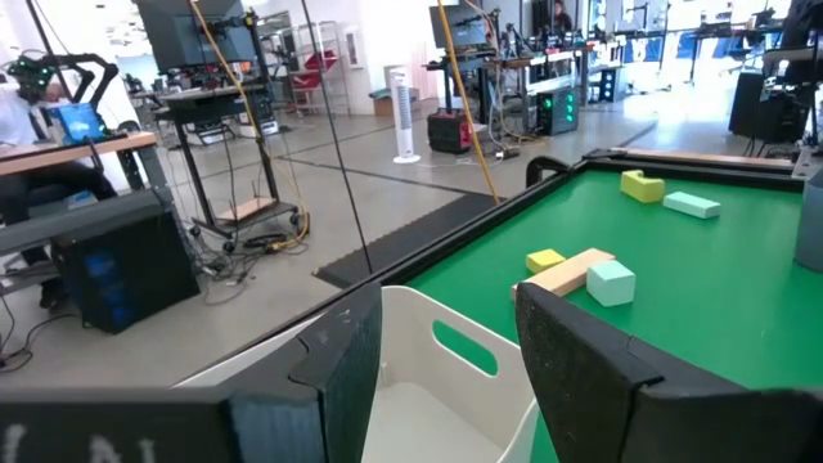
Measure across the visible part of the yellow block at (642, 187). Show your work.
Physical span ~ 6.3 cm
Edge pixels: (622, 178), (663, 196)
Span in the image = sqrt((663 - 622)**2 + (196 - 178)**2) = 45 px
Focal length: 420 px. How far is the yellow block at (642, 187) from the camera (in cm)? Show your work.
Distance = focal length * physical span / span in the image = 420 * 6.3 / 45 = 58.8 cm
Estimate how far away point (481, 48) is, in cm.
427.9
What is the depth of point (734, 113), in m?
3.620
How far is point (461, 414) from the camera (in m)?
0.276
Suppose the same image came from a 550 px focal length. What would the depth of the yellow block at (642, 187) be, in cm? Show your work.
Distance = focal length * physical span / span in the image = 550 * 6.3 / 45 = 77.0 cm
